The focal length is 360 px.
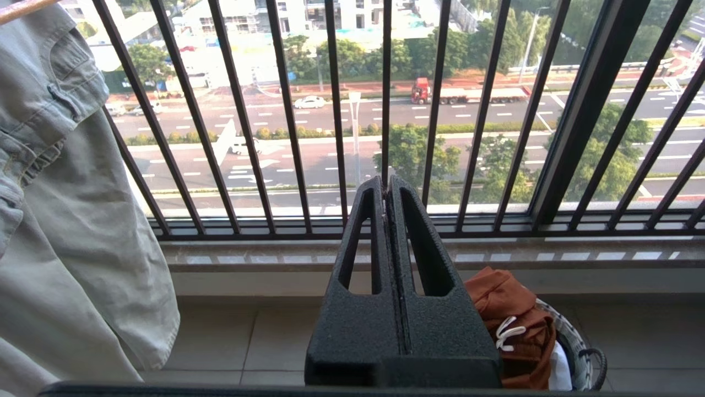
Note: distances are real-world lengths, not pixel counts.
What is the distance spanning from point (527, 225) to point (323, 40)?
0.907 metres

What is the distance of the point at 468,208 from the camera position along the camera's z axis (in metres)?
1.222

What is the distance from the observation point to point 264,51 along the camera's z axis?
0.834m

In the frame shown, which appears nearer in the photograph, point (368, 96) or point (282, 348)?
point (368, 96)

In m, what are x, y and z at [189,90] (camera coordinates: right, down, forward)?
(-0.417, -0.289, 0.908)

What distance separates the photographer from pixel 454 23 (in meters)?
0.789

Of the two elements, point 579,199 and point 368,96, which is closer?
point 368,96

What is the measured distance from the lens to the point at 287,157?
1057mm

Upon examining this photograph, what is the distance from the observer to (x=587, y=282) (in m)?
1.288

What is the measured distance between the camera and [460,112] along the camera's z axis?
94.8 centimetres

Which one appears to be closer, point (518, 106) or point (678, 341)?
point (518, 106)

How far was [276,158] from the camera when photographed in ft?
3.485

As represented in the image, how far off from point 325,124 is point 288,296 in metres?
0.733

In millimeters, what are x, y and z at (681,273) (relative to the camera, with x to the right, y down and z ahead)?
(1148, 245, 1243)

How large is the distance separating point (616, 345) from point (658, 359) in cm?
12.5

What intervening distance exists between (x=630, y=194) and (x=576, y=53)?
0.561 metres

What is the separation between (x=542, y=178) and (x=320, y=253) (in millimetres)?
770

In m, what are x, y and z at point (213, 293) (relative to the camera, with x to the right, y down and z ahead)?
(-0.544, 0.347, 1.388)

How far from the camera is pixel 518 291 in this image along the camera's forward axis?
89.1cm

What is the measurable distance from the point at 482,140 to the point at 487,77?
0.197 meters

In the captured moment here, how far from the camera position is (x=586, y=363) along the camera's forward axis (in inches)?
34.43
